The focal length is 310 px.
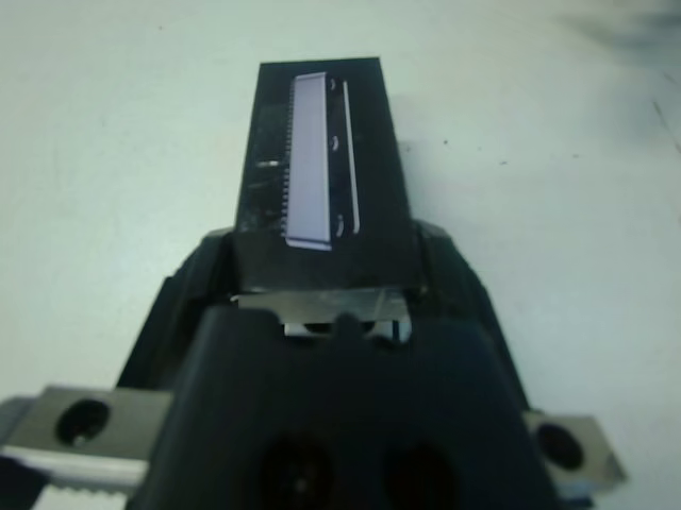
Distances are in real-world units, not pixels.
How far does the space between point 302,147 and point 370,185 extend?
0.03 metres

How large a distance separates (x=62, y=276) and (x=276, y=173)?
0.516ft

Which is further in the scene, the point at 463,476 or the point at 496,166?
the point at 496,166

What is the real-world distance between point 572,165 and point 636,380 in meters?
0.11

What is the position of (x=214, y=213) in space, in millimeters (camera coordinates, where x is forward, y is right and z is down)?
(185, -65, -26)

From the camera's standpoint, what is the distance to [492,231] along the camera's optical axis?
0.533 feet

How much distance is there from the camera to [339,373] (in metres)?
0.05

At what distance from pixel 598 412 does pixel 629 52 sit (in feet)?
0.77

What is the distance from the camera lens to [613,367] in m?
0.14

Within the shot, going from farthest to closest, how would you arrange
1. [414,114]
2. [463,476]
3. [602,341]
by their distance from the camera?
[414,114] > [602,341] > [463,476]

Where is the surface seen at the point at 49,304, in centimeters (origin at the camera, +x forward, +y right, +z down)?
(17.3, -15.3, 2.6)

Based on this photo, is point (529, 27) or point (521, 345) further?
point (529, 27)

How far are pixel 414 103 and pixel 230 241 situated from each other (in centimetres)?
16.0

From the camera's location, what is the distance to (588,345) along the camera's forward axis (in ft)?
0.46

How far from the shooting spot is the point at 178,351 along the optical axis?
6.5cm

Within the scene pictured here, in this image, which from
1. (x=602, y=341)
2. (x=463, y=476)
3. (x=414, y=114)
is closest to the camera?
(x=463, y=476)

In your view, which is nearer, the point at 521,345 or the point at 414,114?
the point at 521,345

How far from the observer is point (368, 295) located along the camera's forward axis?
0.09 meters

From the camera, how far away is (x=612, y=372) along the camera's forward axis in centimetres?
13.5

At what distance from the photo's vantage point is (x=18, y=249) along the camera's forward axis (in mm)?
186

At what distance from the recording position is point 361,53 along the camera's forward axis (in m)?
0.22

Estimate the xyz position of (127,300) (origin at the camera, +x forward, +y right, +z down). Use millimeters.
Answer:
(171, -108, 23)

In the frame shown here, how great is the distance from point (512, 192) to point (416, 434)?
0.544 feet
